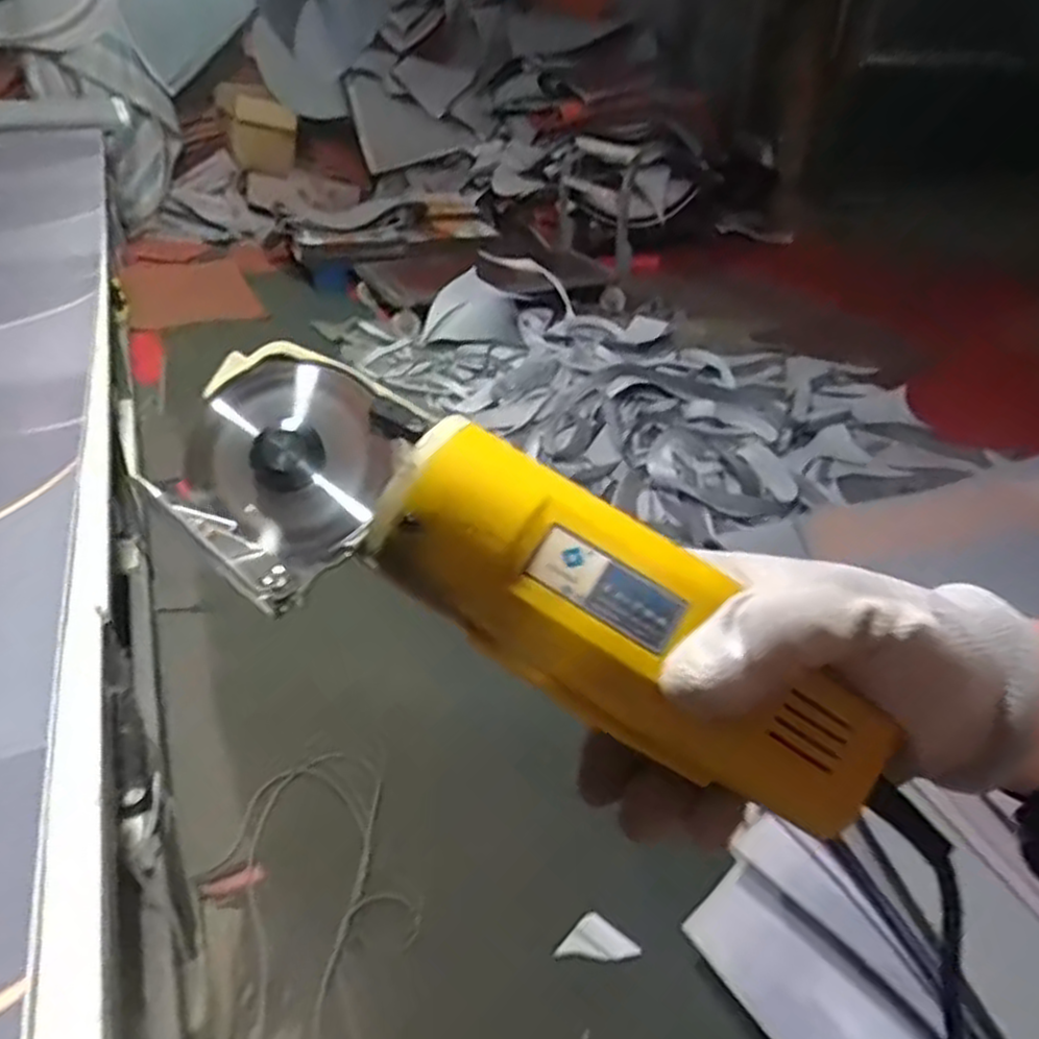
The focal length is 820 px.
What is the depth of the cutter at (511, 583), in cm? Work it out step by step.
Edge pixels: (191, 434), (893, 759)
Real size across the line of sight ≈ 24.4 cm
Size in pixels = √((893 - 191)² + (759 - 434)²) = 774 px
Depth = focal length · real size / size in pixels = 820 · 24.4 / 774 = 25.9 cm
